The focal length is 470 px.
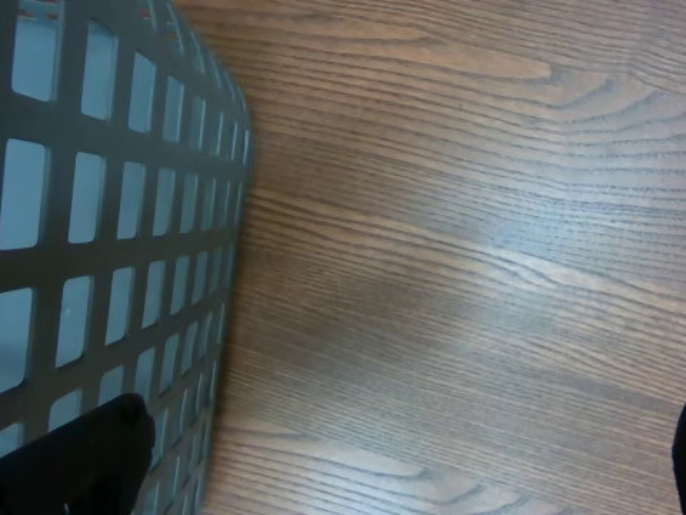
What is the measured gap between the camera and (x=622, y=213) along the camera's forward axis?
0.287m

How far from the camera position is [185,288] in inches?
9.03

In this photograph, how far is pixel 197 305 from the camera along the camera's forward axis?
249 millimetres

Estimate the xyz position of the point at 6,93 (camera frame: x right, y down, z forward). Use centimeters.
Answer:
(-7.5, -3.7, 11.1)

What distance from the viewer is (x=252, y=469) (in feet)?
1.145

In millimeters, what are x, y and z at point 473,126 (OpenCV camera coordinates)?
(87, -86, 301)

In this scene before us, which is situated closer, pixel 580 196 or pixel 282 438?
pixel 580 196

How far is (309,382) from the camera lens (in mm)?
335

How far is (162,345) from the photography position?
0.214 metres

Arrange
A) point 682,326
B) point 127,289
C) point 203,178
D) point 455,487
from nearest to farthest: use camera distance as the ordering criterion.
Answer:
point 127,289
point 203,178
point 682,326
point 455,487

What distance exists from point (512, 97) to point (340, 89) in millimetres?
114

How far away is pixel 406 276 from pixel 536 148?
121 mm

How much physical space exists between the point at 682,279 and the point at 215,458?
352 millimetres

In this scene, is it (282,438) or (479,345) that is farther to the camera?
(282,438)

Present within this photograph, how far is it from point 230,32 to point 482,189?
8.01 inches

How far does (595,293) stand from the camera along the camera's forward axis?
293 mm

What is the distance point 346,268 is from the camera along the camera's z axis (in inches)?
12.75

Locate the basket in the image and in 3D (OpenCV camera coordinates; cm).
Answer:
(69, 215), at (-7.6, -1.2, 13.7)
